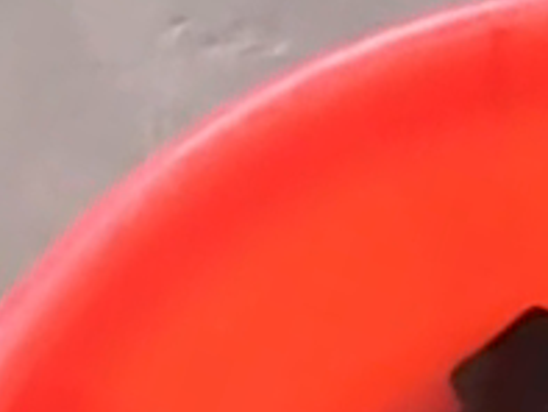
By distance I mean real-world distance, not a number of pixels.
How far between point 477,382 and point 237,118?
19.0 cm

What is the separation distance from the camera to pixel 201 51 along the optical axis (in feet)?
2.955

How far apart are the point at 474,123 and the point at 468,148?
1.1 centimetres

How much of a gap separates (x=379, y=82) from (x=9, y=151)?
0.284 meters

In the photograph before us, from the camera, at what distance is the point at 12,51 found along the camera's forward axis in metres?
0.914

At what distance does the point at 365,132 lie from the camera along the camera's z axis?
2.190 feet

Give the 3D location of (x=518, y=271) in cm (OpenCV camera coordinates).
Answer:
(10.6, 2.8, 74.7)

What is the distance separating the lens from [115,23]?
0.914m

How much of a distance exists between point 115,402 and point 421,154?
0.151 meters

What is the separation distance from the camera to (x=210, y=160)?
656mm

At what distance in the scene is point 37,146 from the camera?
2.911 feet

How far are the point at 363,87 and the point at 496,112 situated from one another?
55mm

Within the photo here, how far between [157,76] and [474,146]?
0.256 metres

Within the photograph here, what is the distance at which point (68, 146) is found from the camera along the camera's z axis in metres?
0.885

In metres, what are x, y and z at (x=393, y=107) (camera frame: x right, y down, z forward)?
(0.046, -0.038, 0.667)

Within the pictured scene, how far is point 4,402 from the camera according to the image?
2.080ft

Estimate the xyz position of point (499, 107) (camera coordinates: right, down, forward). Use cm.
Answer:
(8.8, -3.9, 67.6)

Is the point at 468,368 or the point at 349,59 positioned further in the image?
the point at 468,368

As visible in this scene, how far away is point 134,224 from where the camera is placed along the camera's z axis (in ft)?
2.132
